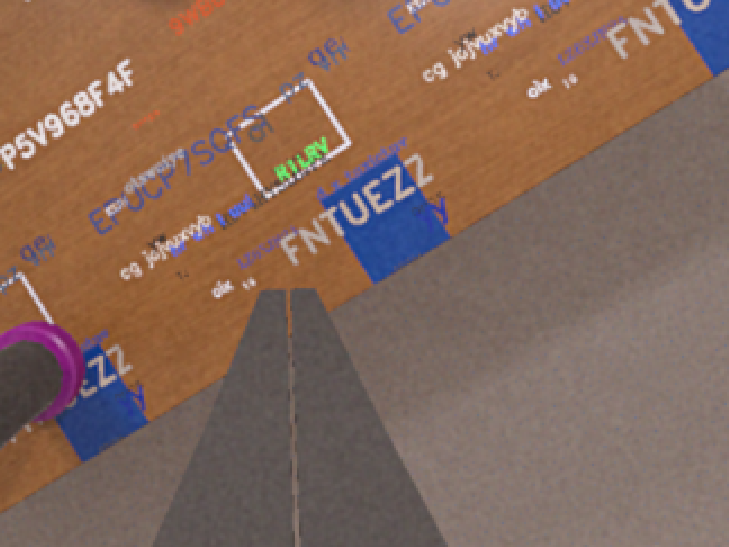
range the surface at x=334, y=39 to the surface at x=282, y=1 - 5.7 centimeters
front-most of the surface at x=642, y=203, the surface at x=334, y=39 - the surface at x=334, y=39
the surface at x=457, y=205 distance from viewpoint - 47.8 centimeters
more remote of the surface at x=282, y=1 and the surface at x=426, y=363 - the surface at x=426, y=363
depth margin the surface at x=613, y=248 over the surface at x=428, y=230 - 84.4 centimeters
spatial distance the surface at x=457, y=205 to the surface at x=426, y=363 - 92.0 centimeters
